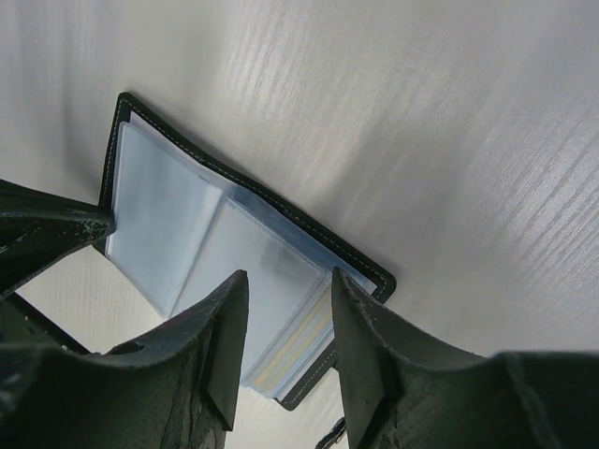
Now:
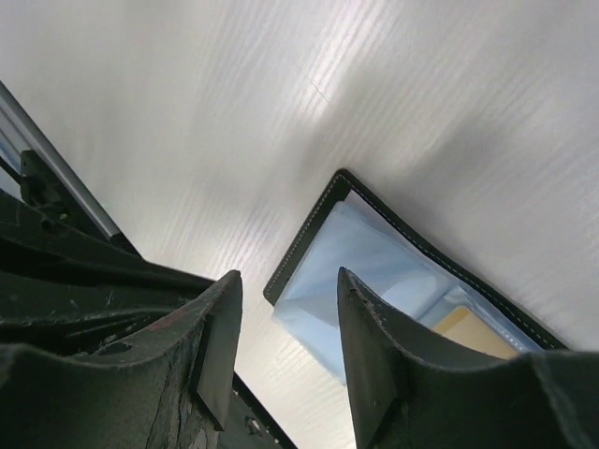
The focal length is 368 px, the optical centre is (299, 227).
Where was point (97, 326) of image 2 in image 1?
moved
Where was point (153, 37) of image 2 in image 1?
out of view
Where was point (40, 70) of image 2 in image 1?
out of view
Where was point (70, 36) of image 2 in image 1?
out of view
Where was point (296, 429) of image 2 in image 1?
hidden
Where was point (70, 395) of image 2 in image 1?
on the gripper
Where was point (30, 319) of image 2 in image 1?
out of view
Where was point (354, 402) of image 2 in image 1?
on the gripper
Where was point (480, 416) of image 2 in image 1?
on the gripper
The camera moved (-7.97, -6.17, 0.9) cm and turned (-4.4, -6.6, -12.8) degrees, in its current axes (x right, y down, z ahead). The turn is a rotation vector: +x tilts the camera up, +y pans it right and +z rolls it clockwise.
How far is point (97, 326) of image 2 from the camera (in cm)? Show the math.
Match in image 1: it moved, so can't triangulate
Depth by eye ≈ 14.3 cm
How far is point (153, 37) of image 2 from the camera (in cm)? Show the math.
Match in image 1: out of view, so can't triangulate
Depth by eye ≈ 23.3 cm
